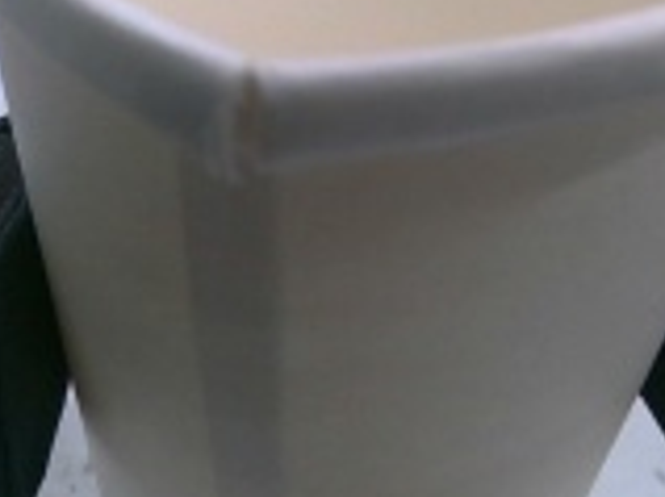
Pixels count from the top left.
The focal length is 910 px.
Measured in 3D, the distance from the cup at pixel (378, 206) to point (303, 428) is 2.2 centimeters.
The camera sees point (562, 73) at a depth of 4.7 centimeters.
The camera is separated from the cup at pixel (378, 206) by 5.2 centimeters.
